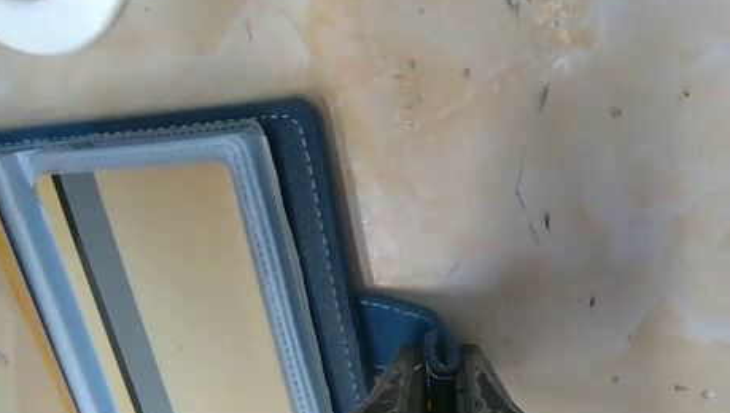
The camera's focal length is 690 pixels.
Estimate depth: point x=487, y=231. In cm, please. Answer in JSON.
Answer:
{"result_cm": 13.6}
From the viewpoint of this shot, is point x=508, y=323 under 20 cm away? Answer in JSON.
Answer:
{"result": true}
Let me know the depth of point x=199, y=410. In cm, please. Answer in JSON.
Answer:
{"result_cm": 17.2}
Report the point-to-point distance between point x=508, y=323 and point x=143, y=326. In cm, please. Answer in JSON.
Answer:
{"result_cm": 8.7}
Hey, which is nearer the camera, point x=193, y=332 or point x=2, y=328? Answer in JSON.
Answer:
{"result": "point x=193, y=332"}
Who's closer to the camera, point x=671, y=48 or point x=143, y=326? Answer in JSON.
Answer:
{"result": "point x=671, y=48"}
